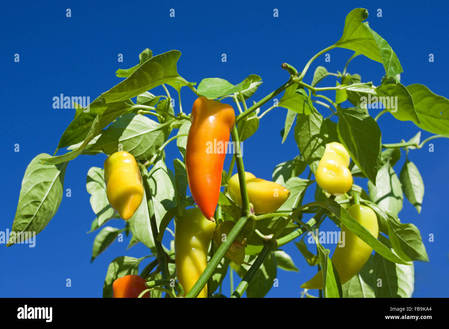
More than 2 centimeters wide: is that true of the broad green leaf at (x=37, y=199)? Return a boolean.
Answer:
True
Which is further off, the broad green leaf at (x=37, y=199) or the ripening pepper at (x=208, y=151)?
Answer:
Looks like the broad green leaf.
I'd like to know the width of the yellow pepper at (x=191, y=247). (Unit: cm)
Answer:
roughly 2.9 centimeters
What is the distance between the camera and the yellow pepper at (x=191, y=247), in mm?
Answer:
523 millimeters from the camera.
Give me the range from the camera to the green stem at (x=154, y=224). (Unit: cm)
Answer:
The green stem at (x=154, y=224) sits about 52.0 centimeters away.
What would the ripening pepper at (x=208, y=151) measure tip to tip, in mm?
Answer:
Maybe 90 millimeters.
